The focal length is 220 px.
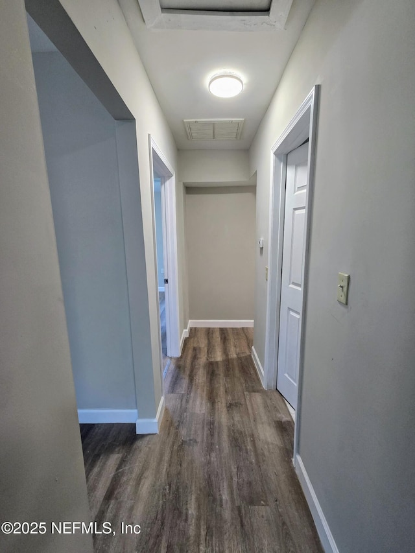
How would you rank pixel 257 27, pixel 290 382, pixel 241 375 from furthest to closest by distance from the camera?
1. pixel 241 375
2. pixel 290 382
3. pixel 257 27

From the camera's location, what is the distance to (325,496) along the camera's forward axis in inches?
40.4

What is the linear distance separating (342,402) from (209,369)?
1.74 m

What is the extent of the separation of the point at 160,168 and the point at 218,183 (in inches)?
42.5

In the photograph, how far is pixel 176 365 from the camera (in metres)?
2.55

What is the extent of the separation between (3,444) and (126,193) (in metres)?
1.26

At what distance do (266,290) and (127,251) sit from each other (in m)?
1.28

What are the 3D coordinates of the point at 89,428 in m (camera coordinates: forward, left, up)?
(1.73, 0.93, -1.20)

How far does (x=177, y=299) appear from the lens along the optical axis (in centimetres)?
265

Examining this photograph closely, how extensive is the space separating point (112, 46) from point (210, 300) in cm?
295

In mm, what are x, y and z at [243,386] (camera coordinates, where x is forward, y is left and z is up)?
(2164, -354, -1085)

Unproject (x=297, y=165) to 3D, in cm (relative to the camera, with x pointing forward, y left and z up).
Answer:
(163, -67, 82)

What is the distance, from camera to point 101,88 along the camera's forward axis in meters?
1.02

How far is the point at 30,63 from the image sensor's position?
1.78ft

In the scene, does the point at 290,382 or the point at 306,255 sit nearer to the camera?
the point at 306,255

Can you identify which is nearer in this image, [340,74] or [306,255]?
[340,74]

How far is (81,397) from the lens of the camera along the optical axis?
68.4 inches

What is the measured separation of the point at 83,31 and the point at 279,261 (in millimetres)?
1698

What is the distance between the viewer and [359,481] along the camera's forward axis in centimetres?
79

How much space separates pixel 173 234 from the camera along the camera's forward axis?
99.7 inches

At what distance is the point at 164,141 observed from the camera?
6.57ft

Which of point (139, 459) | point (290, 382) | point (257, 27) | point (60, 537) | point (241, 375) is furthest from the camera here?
point (241, 375)

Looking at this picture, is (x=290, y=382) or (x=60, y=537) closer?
(x=60, y=537)
